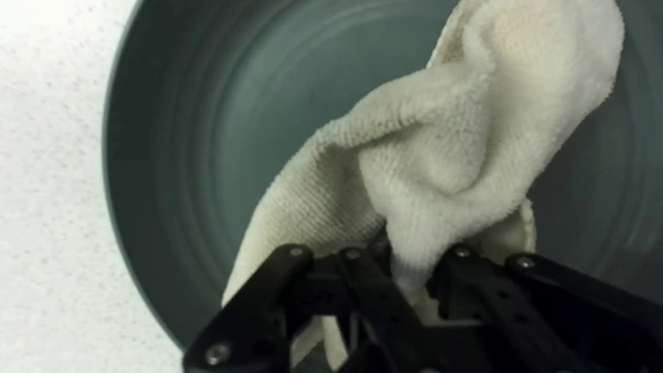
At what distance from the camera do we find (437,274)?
0.130 m

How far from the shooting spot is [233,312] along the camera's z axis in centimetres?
9.6

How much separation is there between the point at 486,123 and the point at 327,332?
3.34 inches

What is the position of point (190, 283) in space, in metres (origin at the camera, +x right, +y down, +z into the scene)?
(-0.070, 0.047, 0.186)

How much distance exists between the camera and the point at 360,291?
10.2cm

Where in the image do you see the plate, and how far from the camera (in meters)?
(166, 130), 0.171 meters

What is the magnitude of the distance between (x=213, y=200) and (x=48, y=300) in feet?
0.383

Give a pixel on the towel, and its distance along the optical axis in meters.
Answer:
(440,151), 0.121 meters

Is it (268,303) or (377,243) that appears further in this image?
(377,243)

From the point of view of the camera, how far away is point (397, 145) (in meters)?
0.126

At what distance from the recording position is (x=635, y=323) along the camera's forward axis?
0.308 feet

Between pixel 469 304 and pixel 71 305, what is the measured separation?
214 millimetres

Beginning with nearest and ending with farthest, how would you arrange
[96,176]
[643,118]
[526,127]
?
[526,127], [643,118], [96,176]

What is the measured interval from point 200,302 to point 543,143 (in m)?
0.163

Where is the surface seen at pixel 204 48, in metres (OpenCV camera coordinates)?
(-0.055, -0.060, 0.164)

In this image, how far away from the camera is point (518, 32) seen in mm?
118

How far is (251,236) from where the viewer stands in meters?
0.141

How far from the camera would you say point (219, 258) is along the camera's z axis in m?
0.192

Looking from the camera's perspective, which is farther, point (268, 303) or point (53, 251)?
point (53, 251)
